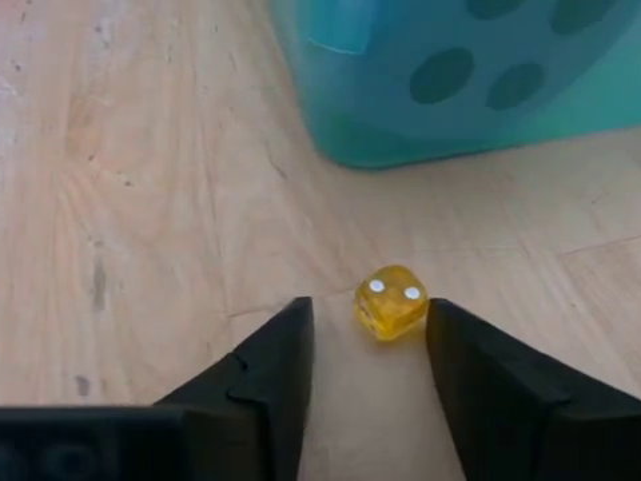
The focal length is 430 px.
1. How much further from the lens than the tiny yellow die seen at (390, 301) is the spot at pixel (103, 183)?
Relative to the camera, the spot at pixel (103, 183) is deeper than the tiny yellow die seen at (390, 301) by 3.2 centimeters.
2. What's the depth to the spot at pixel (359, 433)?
The spot at pixel (359, 433) appears at a camera distance of 10.2 centimeters.
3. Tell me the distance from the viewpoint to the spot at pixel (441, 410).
The estimated depth of the spot at pixel (441, 410) from the camera is 10.5 centimeters.
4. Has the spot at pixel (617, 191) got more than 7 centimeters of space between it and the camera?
Yes
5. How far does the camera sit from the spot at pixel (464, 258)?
From the lens, the spot at pixel (464, 258) is about 13.0 centimeters away.
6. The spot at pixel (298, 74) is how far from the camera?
The estimated depth of the spot at pixel (298, 74) from the camera is 14.9 centimeters.
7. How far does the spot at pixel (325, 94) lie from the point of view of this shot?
The spot at pixel (325, 94) has a depth from the camera of 12.2 centimeters.
